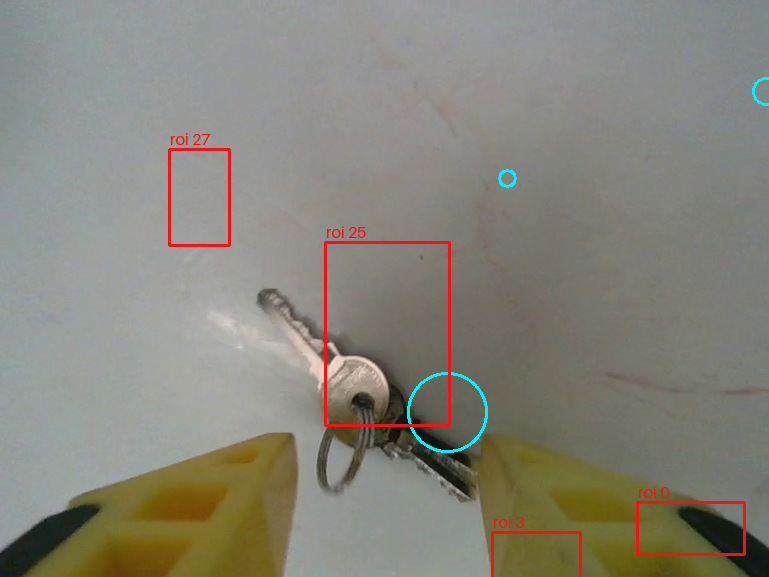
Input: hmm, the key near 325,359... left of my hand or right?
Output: For the key near 325,359, it's left.
